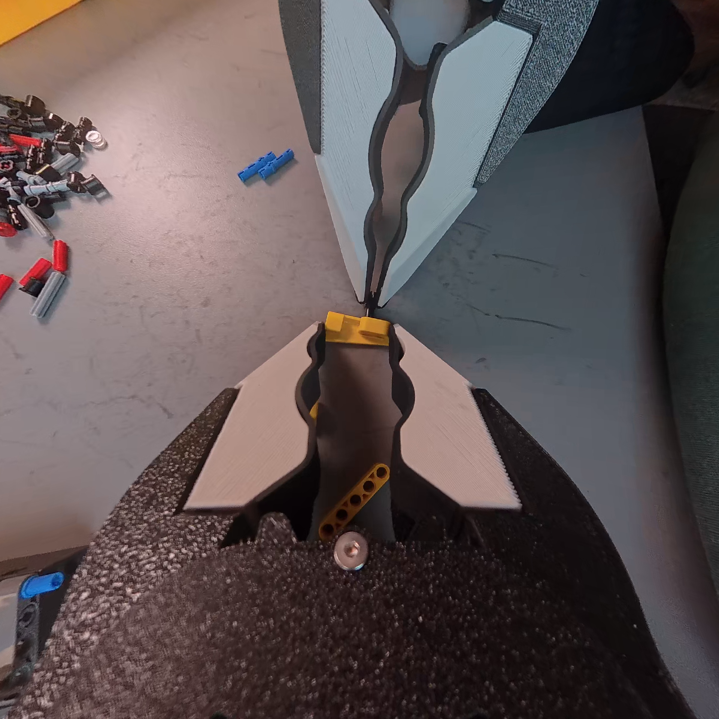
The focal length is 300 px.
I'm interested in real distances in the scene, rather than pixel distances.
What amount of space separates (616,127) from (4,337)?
1.220 ft

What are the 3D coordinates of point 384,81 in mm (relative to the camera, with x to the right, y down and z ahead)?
(8, -91, 99)

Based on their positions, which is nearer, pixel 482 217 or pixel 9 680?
pixel 9 680

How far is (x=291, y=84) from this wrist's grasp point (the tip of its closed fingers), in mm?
169

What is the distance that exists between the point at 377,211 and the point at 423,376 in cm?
11.7

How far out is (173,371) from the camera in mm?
145

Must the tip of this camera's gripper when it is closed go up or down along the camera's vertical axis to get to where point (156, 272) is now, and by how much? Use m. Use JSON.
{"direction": "up", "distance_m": 0.030}

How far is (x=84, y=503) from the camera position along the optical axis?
129 mm

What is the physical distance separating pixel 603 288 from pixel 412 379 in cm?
14.7

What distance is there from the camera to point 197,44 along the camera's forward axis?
0.192 meters

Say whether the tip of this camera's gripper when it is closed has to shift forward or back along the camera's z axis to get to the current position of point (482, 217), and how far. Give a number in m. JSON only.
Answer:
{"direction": "forward", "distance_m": 0.024}

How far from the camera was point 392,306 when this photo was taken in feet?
0.526

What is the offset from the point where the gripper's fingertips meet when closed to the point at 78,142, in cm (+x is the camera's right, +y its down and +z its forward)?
(-15.5, -10.6, 1.4)

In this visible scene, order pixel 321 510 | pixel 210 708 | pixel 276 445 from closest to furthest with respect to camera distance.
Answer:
1. pixel 210 708
2. pixel 276 445
3. pixel 321 510

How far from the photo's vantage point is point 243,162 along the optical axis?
0.573 feet

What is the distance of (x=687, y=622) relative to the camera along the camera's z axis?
133mm

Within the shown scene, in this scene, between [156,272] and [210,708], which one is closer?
[210,708]

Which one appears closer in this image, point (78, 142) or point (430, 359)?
point (430, 359)

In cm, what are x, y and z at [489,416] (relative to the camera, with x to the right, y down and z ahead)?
(3.7, 1.6, 8.5)

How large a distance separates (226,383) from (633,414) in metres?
0.205

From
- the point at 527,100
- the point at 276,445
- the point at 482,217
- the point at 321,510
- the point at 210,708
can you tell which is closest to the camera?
the point at 210,708

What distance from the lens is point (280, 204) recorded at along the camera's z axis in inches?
6.70

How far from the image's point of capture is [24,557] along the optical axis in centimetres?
11.9

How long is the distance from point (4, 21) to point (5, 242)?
0.455 ft

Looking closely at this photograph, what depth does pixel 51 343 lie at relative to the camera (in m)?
0.143

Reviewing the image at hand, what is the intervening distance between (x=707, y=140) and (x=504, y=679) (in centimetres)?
27.4

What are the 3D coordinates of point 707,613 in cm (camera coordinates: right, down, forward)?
(15.5, 11.4, 13.5)
